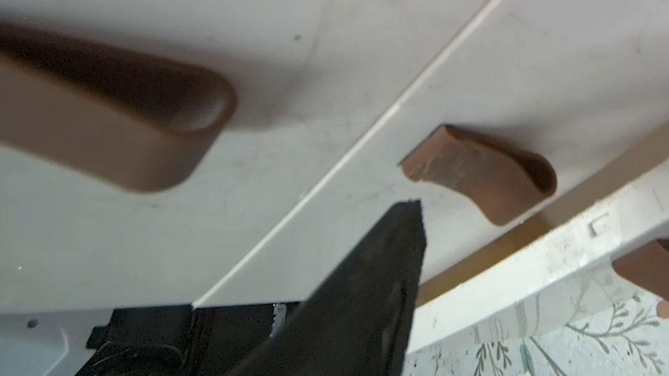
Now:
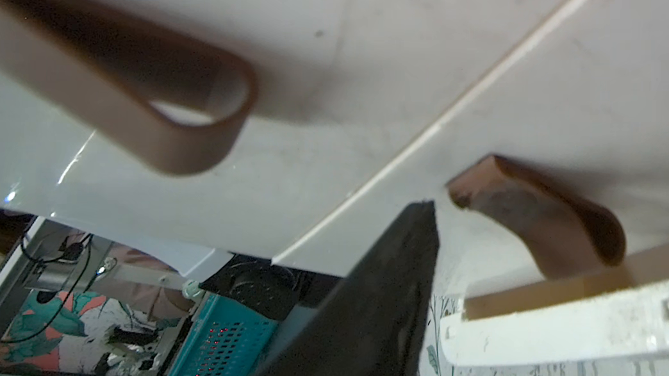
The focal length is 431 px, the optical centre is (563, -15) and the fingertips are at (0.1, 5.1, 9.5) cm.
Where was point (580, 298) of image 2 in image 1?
[519, 249]
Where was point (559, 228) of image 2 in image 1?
[502, 180]
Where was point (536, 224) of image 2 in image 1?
[481, 181]
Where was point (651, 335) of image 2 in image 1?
[582, 254]
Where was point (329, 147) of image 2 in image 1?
[288, 148]
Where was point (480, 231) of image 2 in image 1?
[437, 204]
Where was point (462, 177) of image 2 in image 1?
[416, 151]
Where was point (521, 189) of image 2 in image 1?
[470, 151]
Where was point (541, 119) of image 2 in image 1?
[486, 87]
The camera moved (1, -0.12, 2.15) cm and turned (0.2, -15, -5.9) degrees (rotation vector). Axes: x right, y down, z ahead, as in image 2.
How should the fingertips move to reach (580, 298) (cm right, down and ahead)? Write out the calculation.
Same point in image 1: (519, 249)
Lens distortion: small
With the camera's turn undone = (519, 249) rotated by (-0.2, 15, 5.9) degrees = (605, 251)
Parallax in y = 251 - 298 = -47 px
Pixels from centre = 251 - (-15) = 266 px
Depth = (focal length * move down - pixels from centre * move ahead) / parallax = (431 * (-0.12) - 266 * 2.15) / (-47) = (-51.72 - 571.9) / (-47) = -623.62 / (-47) = 13.3 cm
Right of the camera ≈ 0.5 cm
Down from the camera ≈ 9.0 cm
Offset = (right, down, depth) - fingertips = (0.5, 9.0, 13.3) - (0.1, 5.1, 9.5) = (0.4, 3.9, 3.8) cm
Would the fingertips close on that exact spot? no
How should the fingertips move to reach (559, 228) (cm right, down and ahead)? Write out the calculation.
Same point in image 1: (502, 180)
Lens distortion: small
With the camera's turn undone = (502, 180) rotated by (-0.2, 15, 5.9) degrees = (596, 179)
Parallax in y = 179 - 228 = -49 px
Pixels from centre = 179 - (-15) = 194 px
Depth = (focal length * move down - pixels from centre * move ahead) / parallax = (431 * (-0.12) - 194 * 2.15) / (-49) = (-51.72 - 417.1) / (-49) = -468.82 / (-49) = 9.6 cm
Right of the camera ≈ -0.1 cm
Down from the camera ≈ 5.1 cm
Offset = (right, down, depth) - fingertips = (-0.1, 5.1, 9.6) - (0.1, 5.1, 9.5) = (-0.2, 0.0, 0.1) cm
Would the fingertips close on that exact spot? yes
